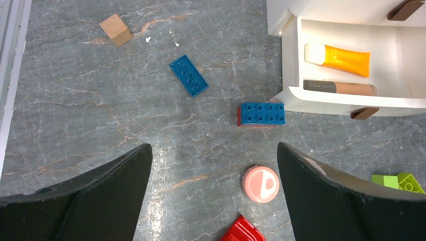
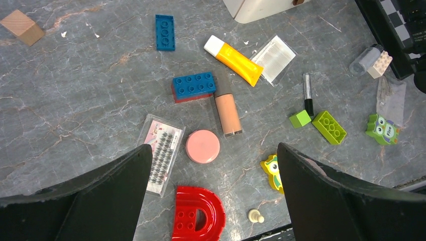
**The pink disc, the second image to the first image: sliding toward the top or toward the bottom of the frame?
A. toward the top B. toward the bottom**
B.

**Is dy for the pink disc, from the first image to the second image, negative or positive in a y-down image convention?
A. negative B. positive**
A.

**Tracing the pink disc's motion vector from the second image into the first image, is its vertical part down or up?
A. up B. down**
B.

